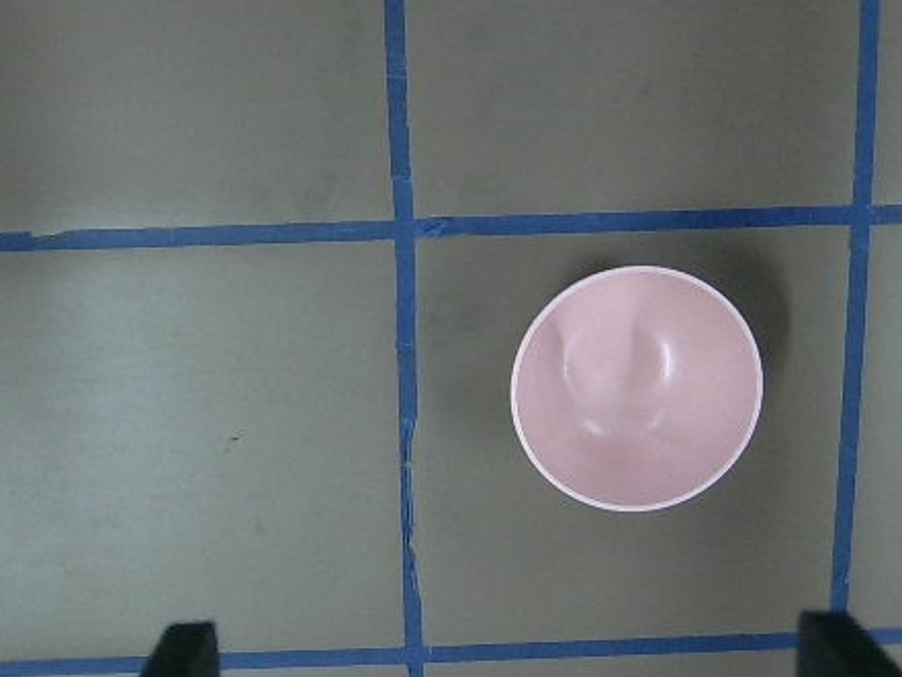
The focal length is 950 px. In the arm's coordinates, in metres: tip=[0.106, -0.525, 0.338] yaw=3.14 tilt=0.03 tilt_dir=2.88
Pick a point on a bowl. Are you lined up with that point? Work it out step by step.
Bowl: at (639, 375)
Going straight down, the gripper lands at: (444, 337)
Gap right in the picture ≈ 0.101 m
Gap up in the picture ≈ -0.023 m
Picture right, in the arm's axes = (cos(yaw), sin(yaw)) = (cos(3.14), sin(3.14)) = (-1.000, 0.002)
Picture up, in the arm's axes = (-sin(yaw), cos(yaw)) = (-0.002, -1.000)
Move = gap right × picture right + gap up × picture up = 0.101 × (-1.000, 0.002) + (-0.023) × (-0.002, -1.000) = (-0.101, 0.023) m
Target = tip + move = (0.106, -0.525) + (-0.101, 0.023) = (0.005, -0.502) m
Distance to move = √((-0.101)² + 0.023²) = 0.104 m
Lined up (within 0.02 m)? 0.104 ≥ 0.02, so no
